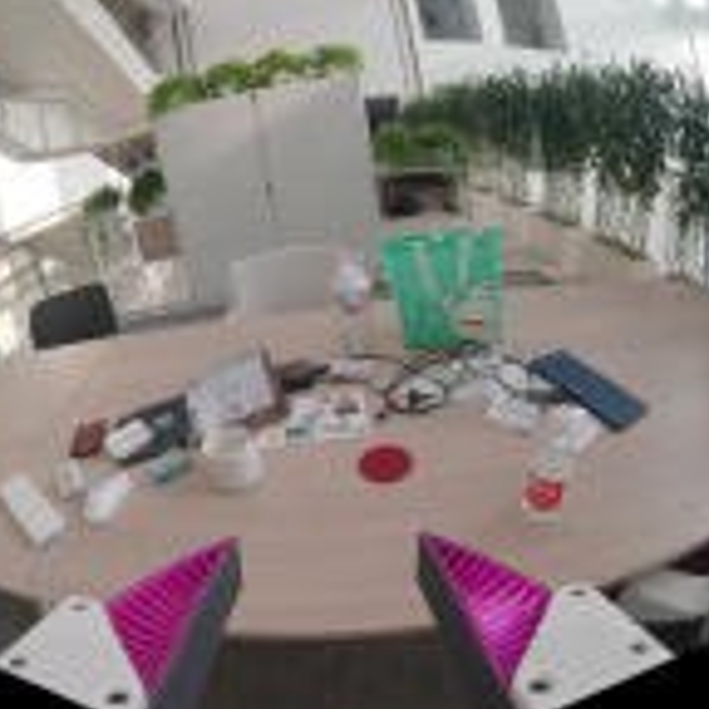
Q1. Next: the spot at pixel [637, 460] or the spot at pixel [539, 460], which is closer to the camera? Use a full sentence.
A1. When the spot at pixel [637, 460] and the spot at pixel [539, 460] are compared by distance to the camera, the closer is the spot at pixel [539, 460].

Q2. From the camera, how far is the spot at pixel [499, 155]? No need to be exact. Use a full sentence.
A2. The depth of the spot at pixel [499, 155] is 13 ft.

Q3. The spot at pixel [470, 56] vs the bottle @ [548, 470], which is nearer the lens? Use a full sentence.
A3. Between the spot at pixel [470, 56] and the bottle @ [548, 470], the lens is nearest to the bottle @ [548, 470].

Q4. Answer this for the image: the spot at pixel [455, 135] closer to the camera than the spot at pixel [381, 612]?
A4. No.

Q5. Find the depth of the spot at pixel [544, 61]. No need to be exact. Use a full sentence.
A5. The spot at pixel [544, 61] lies at roughly 16 ft from the camera.

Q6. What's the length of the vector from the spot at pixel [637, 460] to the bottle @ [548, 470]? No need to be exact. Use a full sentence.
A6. A straight line from the spot at pixel [637, 460] to the bottle @ [548, 470] would be 1 ft long.

